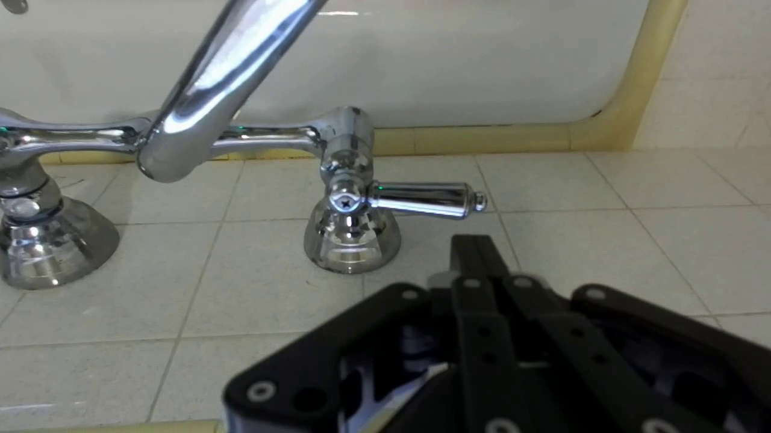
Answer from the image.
Estimate the actual length of the tap handle at (448, 200).
Answer: 2.5 in.
how wide the tap handle at (448, 200) is?
Answer: 0.6 in.
So which is further, the tap handle at (448, 200) or the chrome spout at (258, 26)?
Answer: The tap handle.
